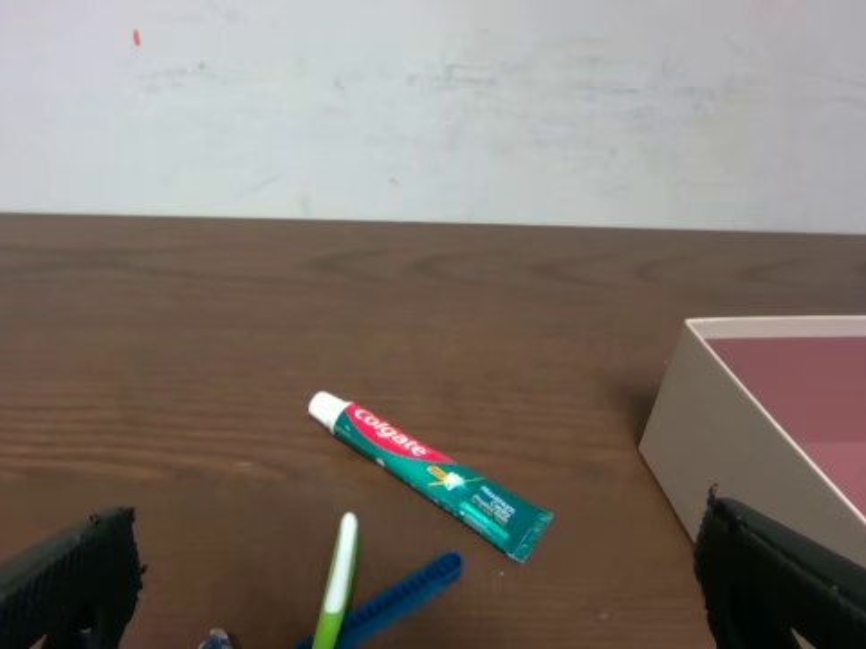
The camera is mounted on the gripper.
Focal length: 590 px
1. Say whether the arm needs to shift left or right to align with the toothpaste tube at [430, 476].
right
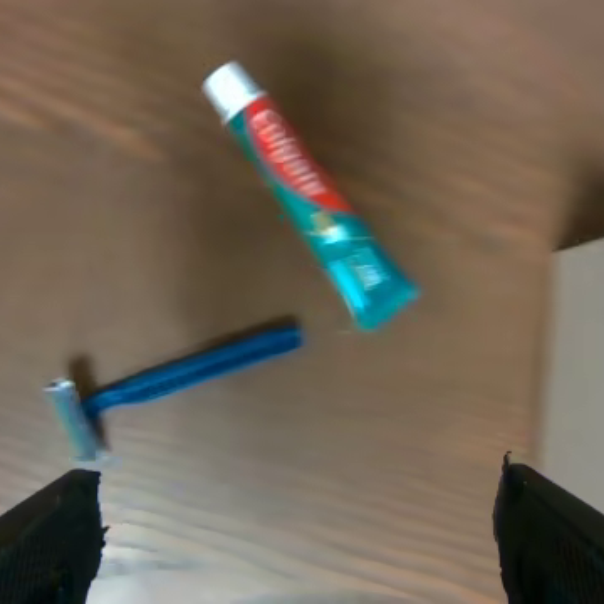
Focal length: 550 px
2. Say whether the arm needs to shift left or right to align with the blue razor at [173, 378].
left
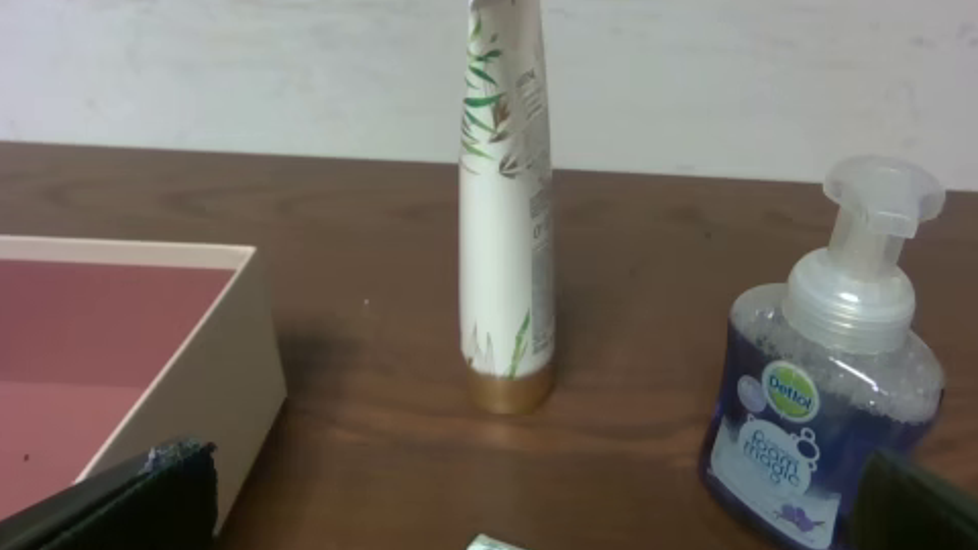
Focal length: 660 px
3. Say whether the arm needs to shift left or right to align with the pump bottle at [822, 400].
right
